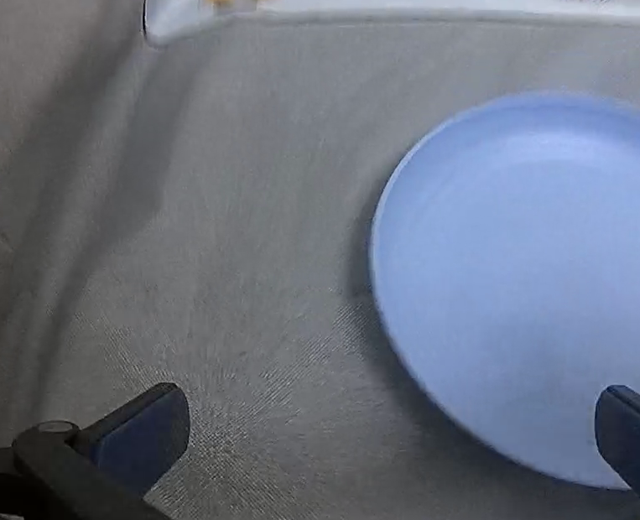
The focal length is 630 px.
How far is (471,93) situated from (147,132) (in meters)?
0.181

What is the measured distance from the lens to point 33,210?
0.255m

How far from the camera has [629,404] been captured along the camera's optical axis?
11.5 centimetres

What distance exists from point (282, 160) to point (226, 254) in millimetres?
61

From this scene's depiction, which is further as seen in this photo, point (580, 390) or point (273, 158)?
point (273, 158)

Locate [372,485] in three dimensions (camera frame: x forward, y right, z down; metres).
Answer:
(0.213, 0.017, 0.081)

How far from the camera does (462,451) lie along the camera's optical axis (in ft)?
0.717

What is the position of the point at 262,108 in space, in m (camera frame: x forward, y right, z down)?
(0.332, -0.032, -0.082)

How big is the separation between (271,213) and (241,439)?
109 mm

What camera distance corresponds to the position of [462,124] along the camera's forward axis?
28.7 centimetres

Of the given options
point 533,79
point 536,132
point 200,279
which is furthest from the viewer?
point 533,79

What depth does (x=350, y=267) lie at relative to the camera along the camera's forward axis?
268mm

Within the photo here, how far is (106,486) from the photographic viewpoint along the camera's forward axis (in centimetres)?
8.0

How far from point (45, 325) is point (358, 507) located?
15.6cm

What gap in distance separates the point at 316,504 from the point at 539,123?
209 mm

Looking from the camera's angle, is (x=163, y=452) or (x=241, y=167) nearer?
(x=163, y=452)

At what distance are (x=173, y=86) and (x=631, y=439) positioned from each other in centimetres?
31.4

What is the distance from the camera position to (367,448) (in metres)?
0.221

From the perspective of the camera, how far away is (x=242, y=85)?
0.344 metres

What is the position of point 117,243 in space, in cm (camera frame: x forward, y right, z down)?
(28.1, -9.5, -0.7)

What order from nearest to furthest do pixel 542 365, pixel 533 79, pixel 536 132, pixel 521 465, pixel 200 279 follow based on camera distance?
pixel 521 465 → pixel 542 365 → pixel 200 279 → pixel 536 132 → pixel 533 79

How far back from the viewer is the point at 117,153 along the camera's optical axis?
1.062 feet
